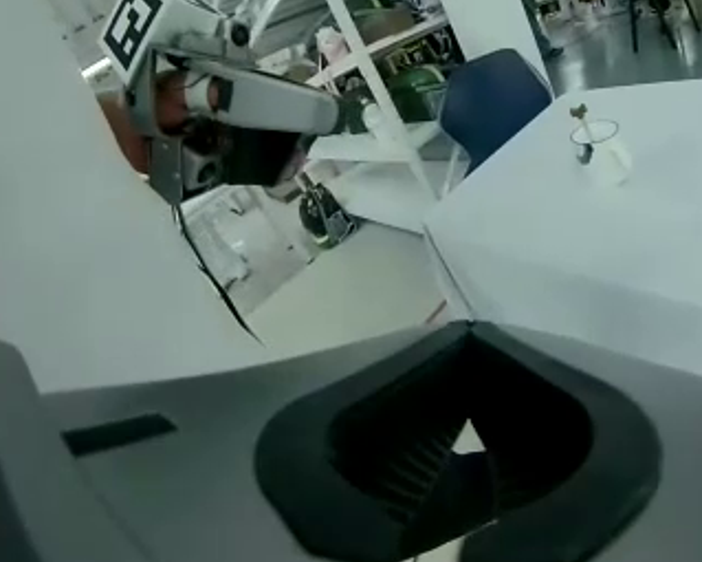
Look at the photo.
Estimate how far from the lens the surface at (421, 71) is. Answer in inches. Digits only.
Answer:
53.8
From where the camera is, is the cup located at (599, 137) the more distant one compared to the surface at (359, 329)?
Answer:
Nope
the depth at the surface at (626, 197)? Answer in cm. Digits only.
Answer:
37.9
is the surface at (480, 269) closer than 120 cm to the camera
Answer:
Yep
